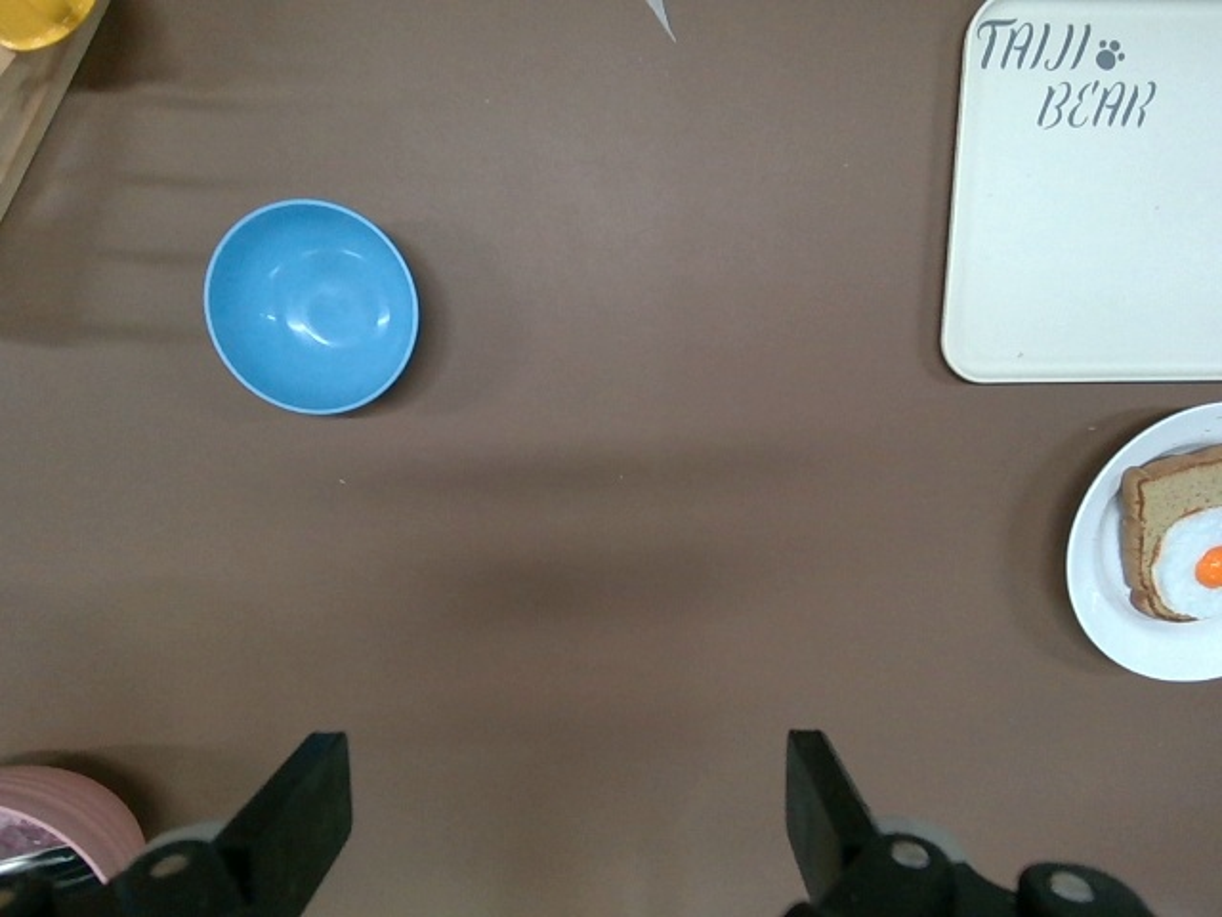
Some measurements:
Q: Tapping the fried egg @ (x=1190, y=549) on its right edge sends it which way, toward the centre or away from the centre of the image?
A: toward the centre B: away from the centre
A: A: toward the centre
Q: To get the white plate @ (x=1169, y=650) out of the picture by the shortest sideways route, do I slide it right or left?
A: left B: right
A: B: right
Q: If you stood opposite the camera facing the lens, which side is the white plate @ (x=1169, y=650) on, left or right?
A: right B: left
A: B: left
